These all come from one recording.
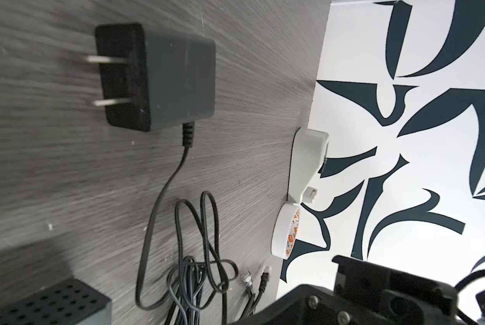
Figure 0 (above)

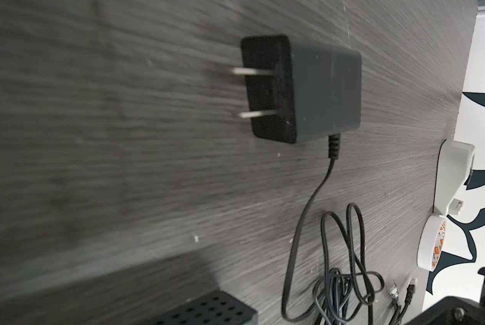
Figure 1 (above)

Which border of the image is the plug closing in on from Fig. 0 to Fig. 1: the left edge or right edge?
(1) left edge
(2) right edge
2
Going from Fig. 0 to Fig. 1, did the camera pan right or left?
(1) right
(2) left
2
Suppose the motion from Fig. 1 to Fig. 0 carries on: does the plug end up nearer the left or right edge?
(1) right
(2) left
2
